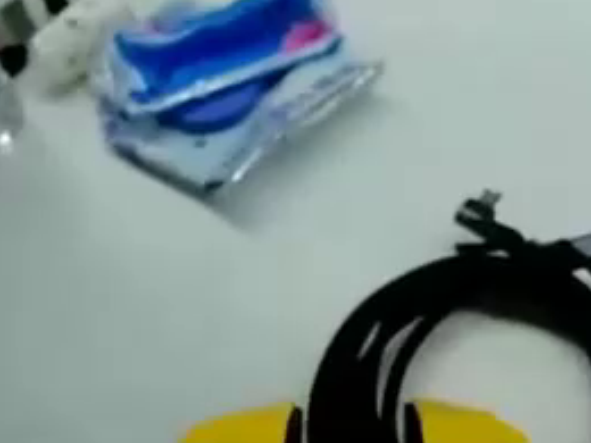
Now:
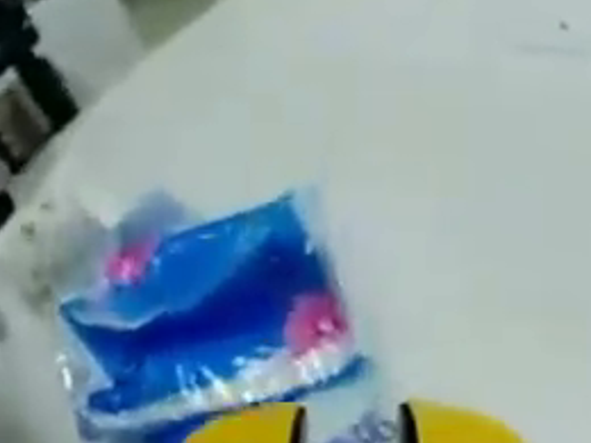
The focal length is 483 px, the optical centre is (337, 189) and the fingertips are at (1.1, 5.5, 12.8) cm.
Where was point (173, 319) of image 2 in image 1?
[204, 34]
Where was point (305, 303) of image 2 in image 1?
[297, 26]
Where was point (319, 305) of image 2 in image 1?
[308, 27]
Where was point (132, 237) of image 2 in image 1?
[160, 21]
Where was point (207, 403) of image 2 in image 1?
[226, 84]
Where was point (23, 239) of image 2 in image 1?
[67, 29]
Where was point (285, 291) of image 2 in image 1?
[283, 19]
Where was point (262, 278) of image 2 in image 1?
[271, 6]
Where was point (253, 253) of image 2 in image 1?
out of view
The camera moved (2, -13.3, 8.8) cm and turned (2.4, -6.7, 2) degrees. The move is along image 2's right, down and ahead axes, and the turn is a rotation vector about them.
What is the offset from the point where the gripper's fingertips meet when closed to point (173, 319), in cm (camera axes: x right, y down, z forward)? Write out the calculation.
Same point in image 1: (204, 34)
Lens distortion: too large to triangulate
Estimated depth ~ 19.0 cm
Right of the camera ~ -6.9 cm
Down from the camera ~ 5.5 cm
From the fingertips = (right, down, depth) - fingertips = (-6.9, 5.5, 19.0) - (1.1, 5.5, 12.8) = (-8.0, 0.0, 6.2) cm
Would the fingertips close on that exact spot? no
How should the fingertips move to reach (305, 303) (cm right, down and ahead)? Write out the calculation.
Same point in image 1: (297, 26)
Lens distortion: small
Corrected for the turn = (297, 26) rotated by (-2.4, 6.7, -2) degrees = (349, 49)
Shift in y = 49 - 303 = -254 px
Pixels from centre = 49 - 189 = -140 px
Depth = (focal length * move down - pixels from centre * move ahead) / shift = (483 * (-13.3) - (-140) * 8.8) / (-254) = (-6423.9 - (-1232)) / (-254) = -5191.9 / (-254) = 20.4 cm
Right of the camera = (x - centre x) * depth / focal length = (305 - 337) * 20.4 / 483 = -1.4 cm
Down from the camera = (y - centre y) * depth / focal length = (303 - 189) * 20.4 / 483 = 4.8 cm
From the fingertips = (right, down, depth) - fingertips = (-1.4, 4.8, 20.4) - (1.1, 5.5, 12.8) = (-2.5, -0.7, 7.6) cm
Would the fingertips close on that exact spot? no
